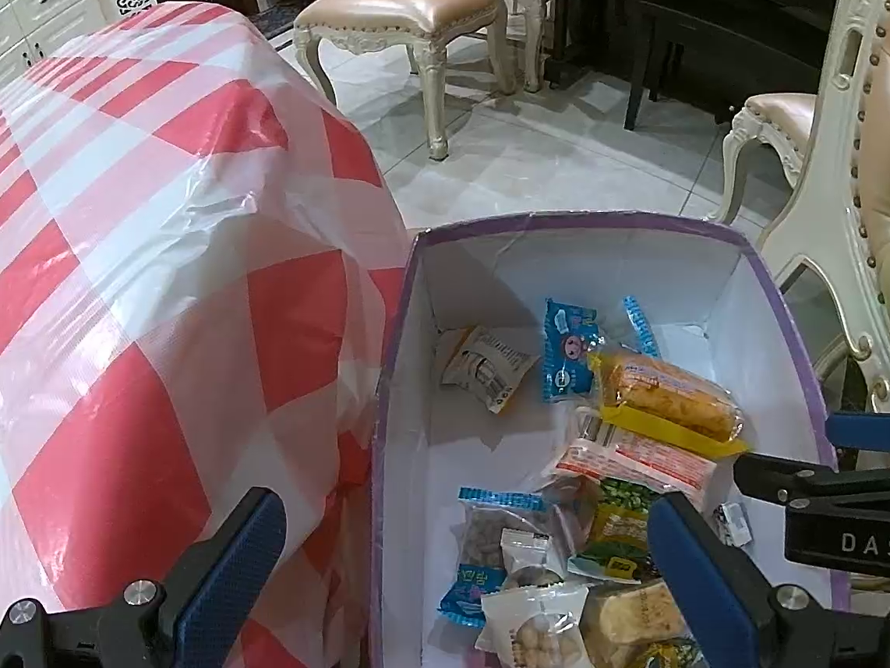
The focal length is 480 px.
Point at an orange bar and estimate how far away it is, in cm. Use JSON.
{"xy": [668, 403], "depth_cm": 30.6}
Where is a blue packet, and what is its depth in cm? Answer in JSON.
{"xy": [570, 352], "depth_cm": 37.1}
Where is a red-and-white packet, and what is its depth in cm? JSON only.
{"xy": [637, 457], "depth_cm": 30.1}
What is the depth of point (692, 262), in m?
0.325
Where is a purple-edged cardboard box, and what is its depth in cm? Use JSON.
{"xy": [551, 266], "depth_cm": 34.6}
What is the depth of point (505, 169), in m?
1.270
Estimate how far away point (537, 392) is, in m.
0.375
